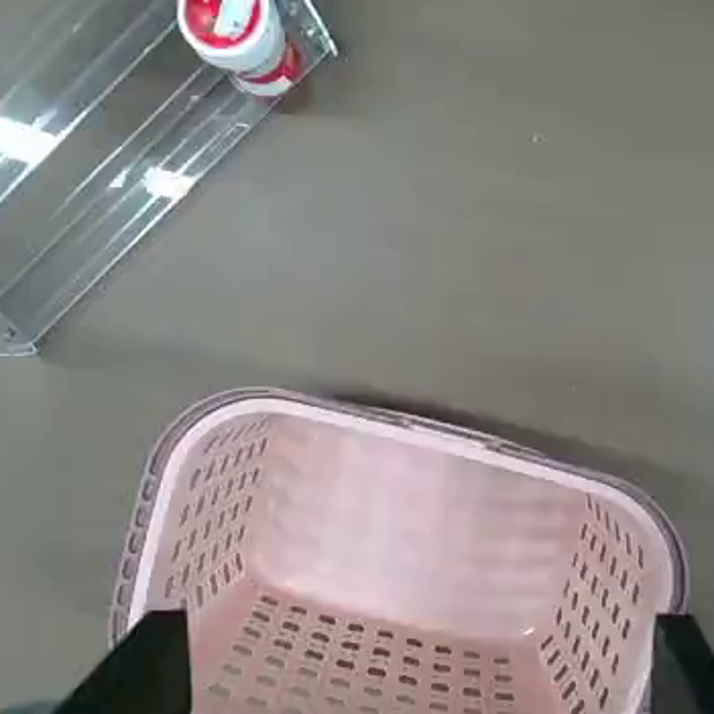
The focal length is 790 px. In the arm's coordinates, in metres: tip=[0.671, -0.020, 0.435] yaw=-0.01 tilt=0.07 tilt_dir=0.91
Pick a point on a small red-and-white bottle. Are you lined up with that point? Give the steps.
Small red-and-white bottle: pixel (232, 23)
Where the gripper would land: (438, 427)
Gap right in the picture ≈ -0.117 m
Gap up in the picture ≈ 0.229 m
Picture right, in the arm's axes = (cos(yaw), sin(yaw)) = (cos(-0.01), sin(-0.01)) = (1.000, -0.010)
Picture up, in the arm's axes = (-sin(yaw), cos(yaw)) = (0.010, 1.000)
Move = gap right * picture right + gap up * picture up = -0.117 * (1.000, -0.010) + 0.229 * (0.010, 1.000) = (-0.115, 0.230) m
Goal = tip + move = (0.671, -0.020) + (-0.115, 0.230) = (0.556, 0.210) m
Length of the move = sqrt((-0.115)^2 + 0.230^2) = 0.257 m
Lined up (within 0.02 m)? 0.257 >= 0.02, so no
